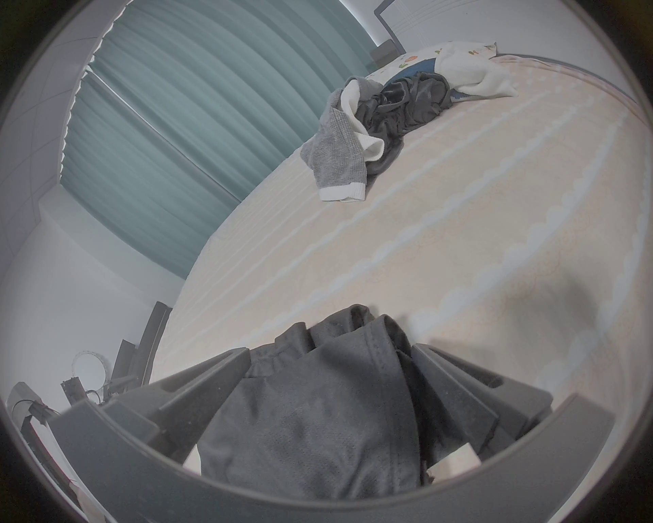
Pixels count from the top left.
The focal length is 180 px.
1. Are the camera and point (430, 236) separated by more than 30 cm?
Nope.
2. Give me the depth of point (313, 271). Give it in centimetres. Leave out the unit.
21.7
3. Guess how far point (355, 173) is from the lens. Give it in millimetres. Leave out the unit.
229
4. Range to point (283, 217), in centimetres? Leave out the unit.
39.3
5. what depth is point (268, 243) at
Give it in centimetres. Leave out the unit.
36.0
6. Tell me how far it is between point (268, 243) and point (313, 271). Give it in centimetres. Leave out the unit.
18.3
